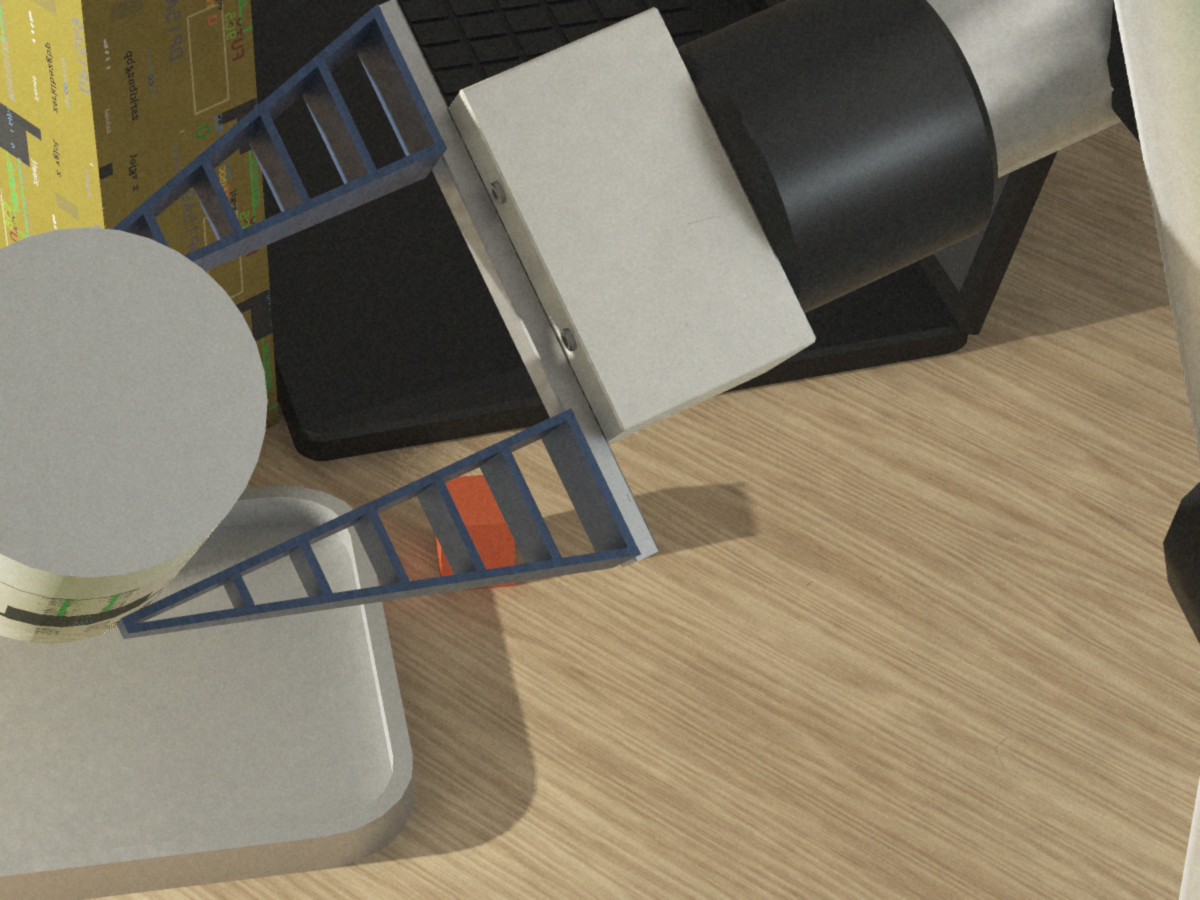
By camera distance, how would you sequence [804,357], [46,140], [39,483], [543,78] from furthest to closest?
1. [804,357]
2. [46,140]
3. [543,78]
4. [39,483]

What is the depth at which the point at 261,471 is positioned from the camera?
3.526 ft

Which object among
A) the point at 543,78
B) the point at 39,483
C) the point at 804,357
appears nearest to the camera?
the point at 39,483

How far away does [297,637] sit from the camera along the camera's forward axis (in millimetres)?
1004

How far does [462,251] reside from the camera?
1.158 m

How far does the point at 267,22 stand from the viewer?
128.5cm

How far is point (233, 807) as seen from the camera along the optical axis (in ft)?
3.095

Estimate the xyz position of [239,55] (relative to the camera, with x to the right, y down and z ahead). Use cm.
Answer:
(-11.3, -12.3, 100.1)

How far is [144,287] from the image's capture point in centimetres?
54.6

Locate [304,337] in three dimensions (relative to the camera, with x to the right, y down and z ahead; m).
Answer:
(-0.103, -0.039, 1.115)

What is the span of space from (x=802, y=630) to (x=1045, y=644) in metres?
0.077

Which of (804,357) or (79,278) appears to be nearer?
(79,278)

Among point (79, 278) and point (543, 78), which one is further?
point (543, 78)

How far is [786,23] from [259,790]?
359 mm

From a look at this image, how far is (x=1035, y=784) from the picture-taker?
95.8 cm

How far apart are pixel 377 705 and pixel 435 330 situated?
18.5 centimetres

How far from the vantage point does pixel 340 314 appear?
1.126 metres

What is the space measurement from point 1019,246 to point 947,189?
51.2 centimetres

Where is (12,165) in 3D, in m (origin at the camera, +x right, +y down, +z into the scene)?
(-0.188, -0.091, 1.023)

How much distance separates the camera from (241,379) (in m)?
0.548

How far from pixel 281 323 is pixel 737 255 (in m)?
0.473

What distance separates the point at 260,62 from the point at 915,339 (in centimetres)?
30.4

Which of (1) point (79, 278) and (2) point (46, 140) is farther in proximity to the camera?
(2) point (46, 140)
